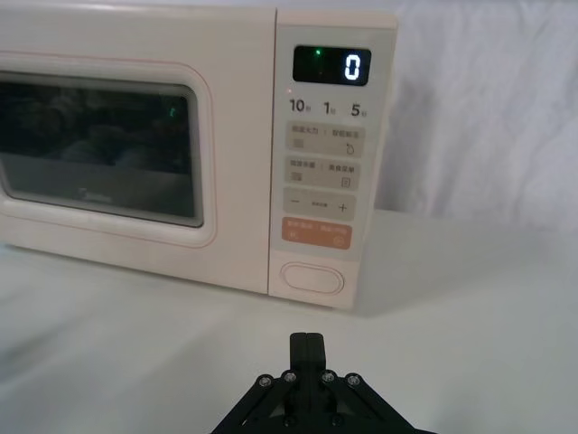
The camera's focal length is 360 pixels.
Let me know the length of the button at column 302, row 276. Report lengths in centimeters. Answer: 5.6
